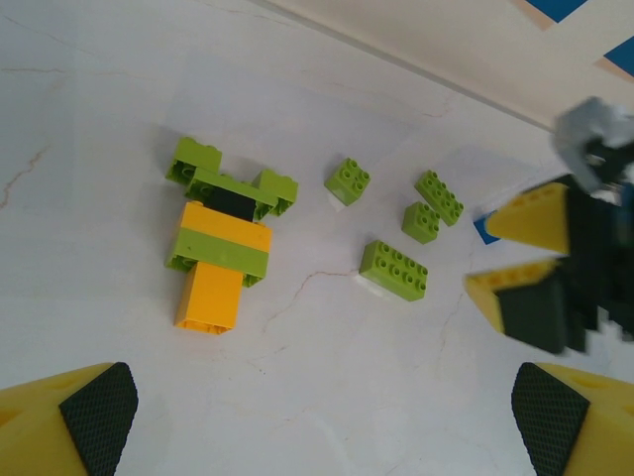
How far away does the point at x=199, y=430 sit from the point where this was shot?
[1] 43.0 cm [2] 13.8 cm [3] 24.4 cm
[3]

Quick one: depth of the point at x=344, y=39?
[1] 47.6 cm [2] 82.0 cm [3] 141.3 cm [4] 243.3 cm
[1]

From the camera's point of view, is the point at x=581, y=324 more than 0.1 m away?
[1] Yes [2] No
[1]

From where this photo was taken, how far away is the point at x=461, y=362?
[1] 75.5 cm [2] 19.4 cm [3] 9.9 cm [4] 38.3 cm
[4]

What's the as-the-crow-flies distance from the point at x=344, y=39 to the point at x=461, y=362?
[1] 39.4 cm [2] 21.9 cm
[1]

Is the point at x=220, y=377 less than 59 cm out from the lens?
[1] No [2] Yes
[2]

